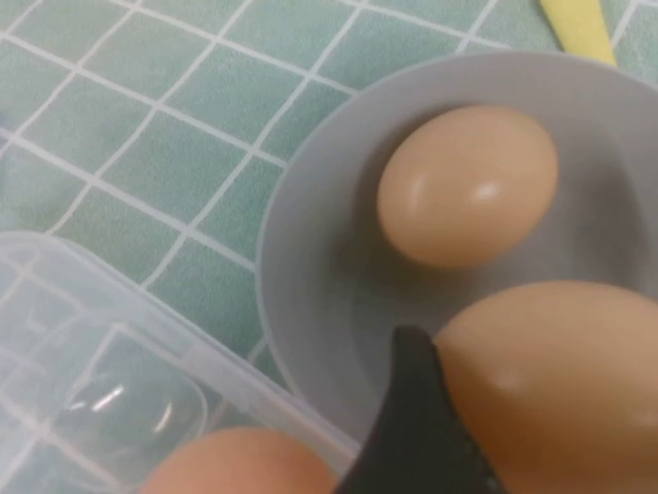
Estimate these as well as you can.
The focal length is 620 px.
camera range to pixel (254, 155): 205 millimeters.
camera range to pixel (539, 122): 172 millimeters.
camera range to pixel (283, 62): 221 millimeters.
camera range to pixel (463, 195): 158 millimeters.
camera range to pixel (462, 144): 162 millimeters.
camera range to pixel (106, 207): 207 millimeters.
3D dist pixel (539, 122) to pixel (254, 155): 89 millimeters.
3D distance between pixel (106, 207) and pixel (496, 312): 146 millimeters.
